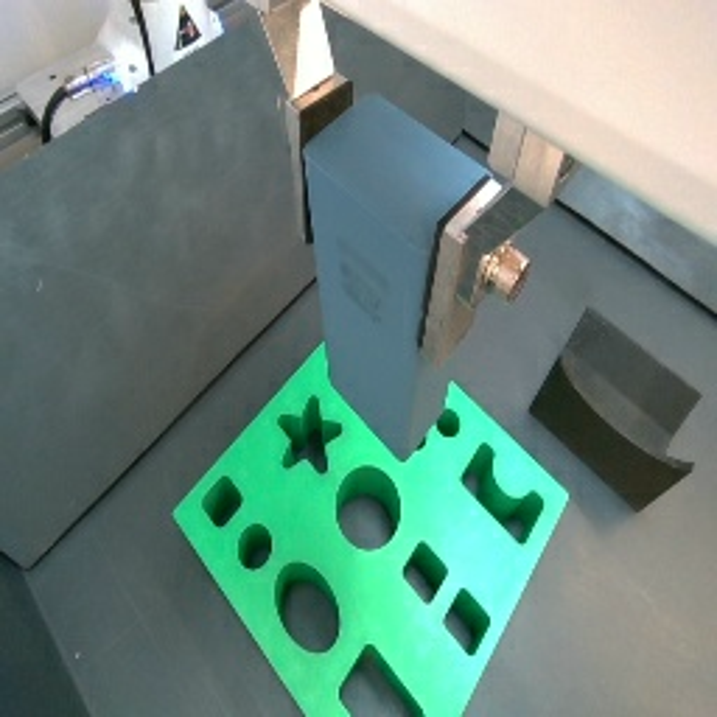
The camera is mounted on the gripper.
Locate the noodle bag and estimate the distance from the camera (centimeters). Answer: I can't spot any noodle bag.
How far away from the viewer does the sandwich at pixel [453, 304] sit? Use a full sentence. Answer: I don't see any sandwich in this image.
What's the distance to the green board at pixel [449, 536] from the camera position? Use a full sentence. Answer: The camera sees the green board at pixel [449, 536] at a depth of 34.1 cm.
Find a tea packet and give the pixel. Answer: This photo doesn't show any tea packet.
